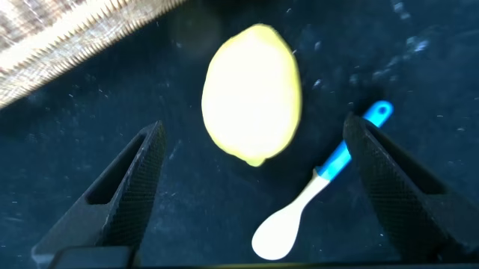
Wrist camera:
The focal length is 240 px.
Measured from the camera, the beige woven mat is 114 millimeters away.
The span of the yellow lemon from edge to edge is 66 millimeters.
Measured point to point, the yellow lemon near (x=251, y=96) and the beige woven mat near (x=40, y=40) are 107 millimeters apart.
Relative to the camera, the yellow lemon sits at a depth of 138 millimeters.
